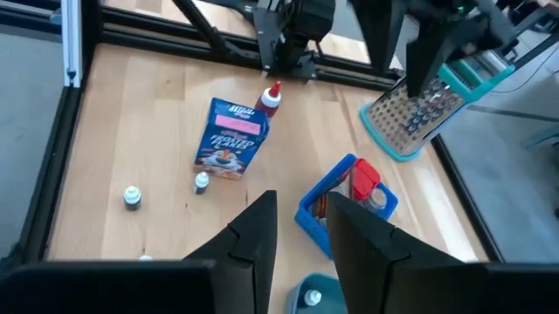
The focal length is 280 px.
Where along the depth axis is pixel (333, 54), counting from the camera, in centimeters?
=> 72.3
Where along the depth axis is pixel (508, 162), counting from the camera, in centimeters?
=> 243.7
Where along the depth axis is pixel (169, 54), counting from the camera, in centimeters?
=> 52.5
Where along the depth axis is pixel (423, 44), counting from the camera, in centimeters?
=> 25.9
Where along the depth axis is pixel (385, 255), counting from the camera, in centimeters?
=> 6.1
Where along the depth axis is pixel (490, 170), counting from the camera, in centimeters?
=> 226.7
